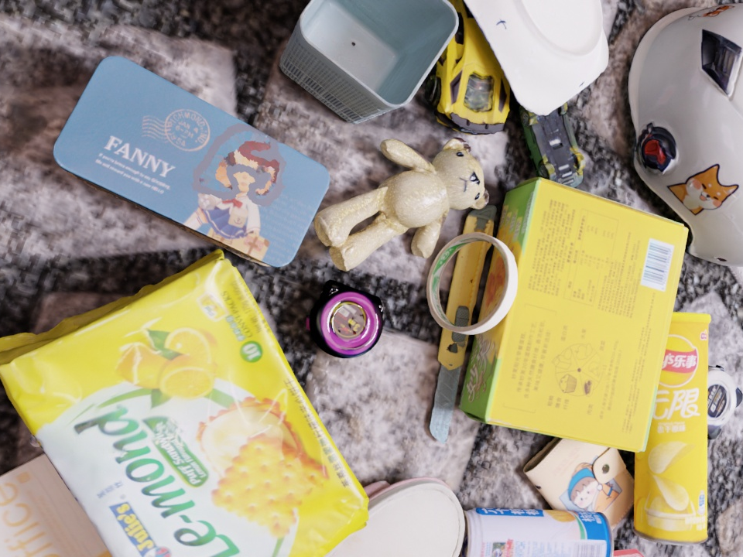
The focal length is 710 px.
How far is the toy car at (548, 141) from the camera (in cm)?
64.4
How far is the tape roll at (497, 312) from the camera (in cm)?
59.2
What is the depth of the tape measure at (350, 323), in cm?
57.0
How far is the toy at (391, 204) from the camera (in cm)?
57.3
